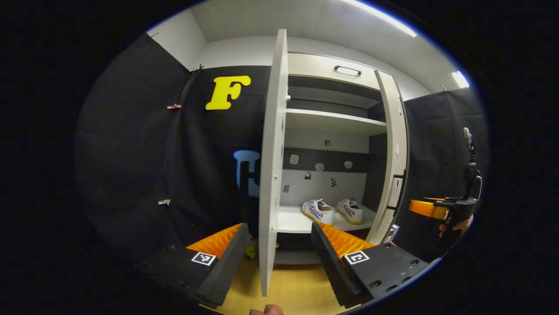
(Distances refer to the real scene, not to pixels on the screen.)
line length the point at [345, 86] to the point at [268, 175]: 56 centimetres
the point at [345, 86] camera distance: 47 centimetres
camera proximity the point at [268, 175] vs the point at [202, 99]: the point at [268, 175]
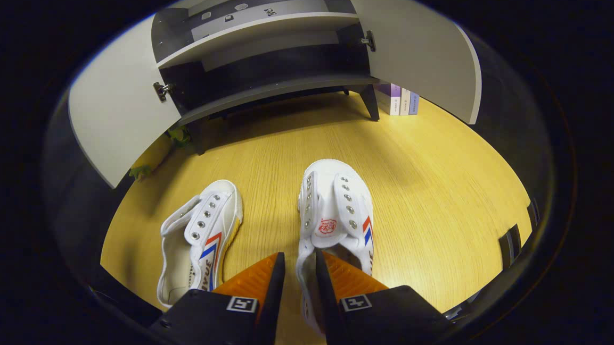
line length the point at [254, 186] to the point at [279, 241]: 12 centimetres
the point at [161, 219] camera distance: 24 centimetres
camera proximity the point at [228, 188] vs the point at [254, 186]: the point at [228, 188]
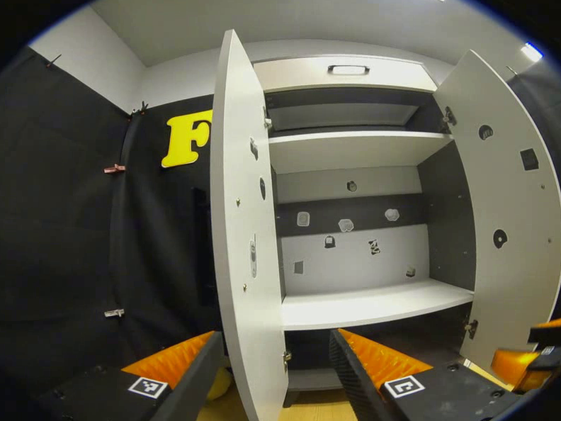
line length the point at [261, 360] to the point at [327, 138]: 51 centimetres
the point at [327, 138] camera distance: 51 centimetres
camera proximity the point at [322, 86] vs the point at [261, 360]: the point at [261, 360]
